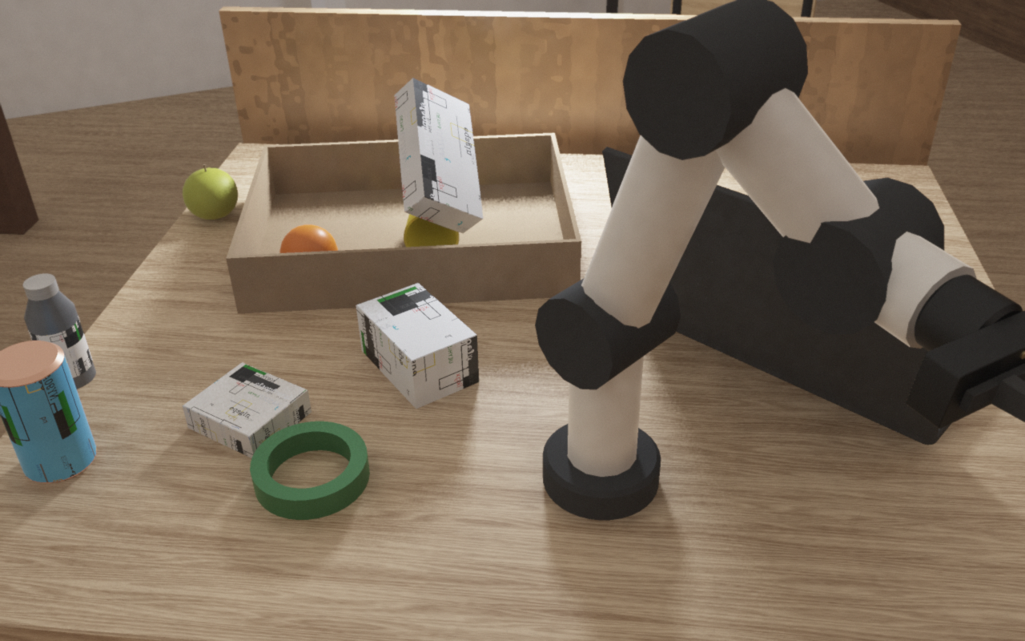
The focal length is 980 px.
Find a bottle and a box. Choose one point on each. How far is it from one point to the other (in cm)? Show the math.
Bottle: at (58, 325), depth ≈ 98.2 cm
Box: at (247, 409), depth ≈ 94.9 cm
Offset across the image ≈ 21.4 cm
Depth offset = 98.2 - 94.9 = 3.3 cm
Distance = √(offset across the image² + depth offset²) = √(21.4² + 3.3²) = 21.7 cm
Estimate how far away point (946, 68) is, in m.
1.386
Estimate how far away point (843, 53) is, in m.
1.390
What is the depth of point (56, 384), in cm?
86.4
